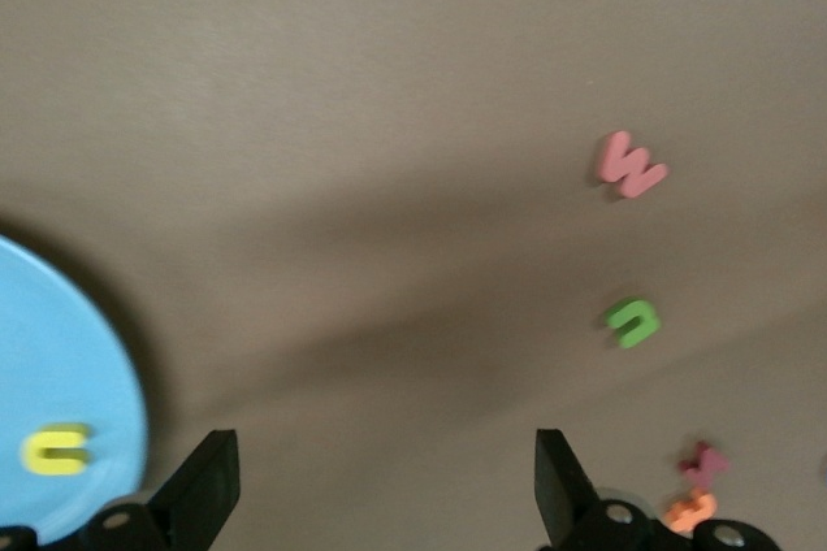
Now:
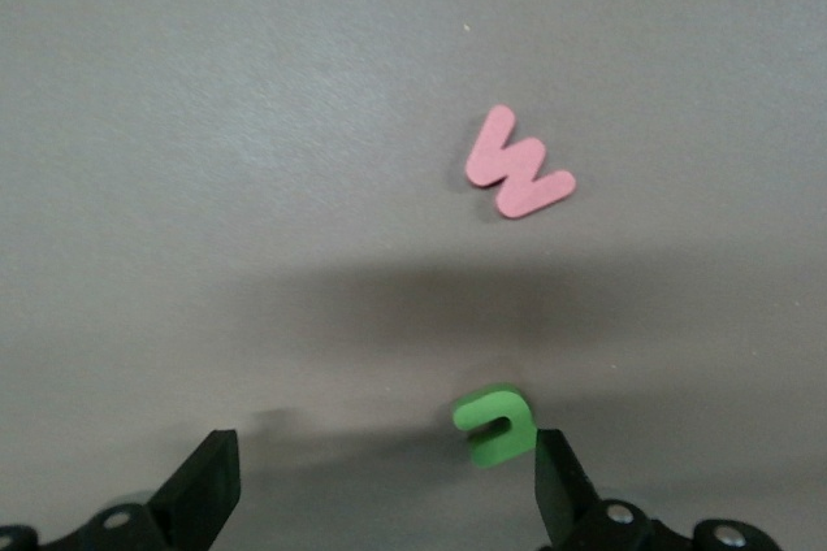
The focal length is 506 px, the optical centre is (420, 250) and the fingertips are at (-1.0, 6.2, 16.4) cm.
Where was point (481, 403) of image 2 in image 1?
[624, 310]
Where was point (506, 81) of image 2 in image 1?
[618, 113]
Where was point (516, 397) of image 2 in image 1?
[645, 302]
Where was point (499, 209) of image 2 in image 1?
[622, 193]
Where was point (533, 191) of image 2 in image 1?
[643, 179]
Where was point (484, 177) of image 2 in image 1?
[614, 177]
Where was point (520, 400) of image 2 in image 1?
[648, 304]
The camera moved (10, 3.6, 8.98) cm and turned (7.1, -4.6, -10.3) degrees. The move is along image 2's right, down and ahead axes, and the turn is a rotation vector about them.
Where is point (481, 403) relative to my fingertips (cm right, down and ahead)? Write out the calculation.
Match in image 1: (624, 310)
Lens distortion: small
Corrected for the turn = (624, 310) rotated by (-7.1, 4.6, 10.3) degrees = (658, 420)
Parallax in x = 658 − 481 = 177 px
Pixels from centre = 658 − 420 = 238 px
Depth = (focal length × move right − pixels from centre × move ahead) / parallax = (506 × 10 − 238 × 8.98) / 177 = (5060 − 2137.24) / 177 = 2922.76 / 177 = 16.5 cm
Right of the camera = (x − centre x) × depth / focal length = (481 − 420) × 16.5 / 506 = 2.0 cm
Down from the camera = (y − centre y) × depth / focal length = (403 − 250) × 16.5 / 506 = 5.0 cm
From the fingertips = (right, down, depth) − fingertips = (2.0, 5.0, 16.5) − (-1.0, 6.2, 16.4) = (3.0, -1.2, 0.1) cm
Would closing now pinch that exact spot? maybe
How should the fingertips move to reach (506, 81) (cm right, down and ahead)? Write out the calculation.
Match in image 1: (618, 113)
Lens distortion: small
Corrected for the turn = (618, 113) rotated by (-7.1, 4.6, 10.3) degrees = (678, 216)
Parallax in x = 678 − 506 = 172 px
Pixels from centre = 678 − 420 = 258 px
Depth = (focal length × move right − pixels from centre × move ahead) / parallax = (506 × 10 − 258 × 8.98) / 172 = (5060 − 2316.84) / 172 = 2743.16 / 172 = 15.9 cm
Right of the camera = (x − centre x) × depth / focal length = (506 − 420) × 15.9 / 506 = 2.7 cm
Down from the camera = (y − centre y) × depth / focal length = (81 − 250) × 15.9 / 506 = -5.3 cm
From the fingertips = (right, down, depth) − fingertips = (2.7, -5.3, 15.9) − (-1.0, 6.2, 16.4) = (3.7, -11.5, -0.5) cm
Would closing now pinch that exact spot? no
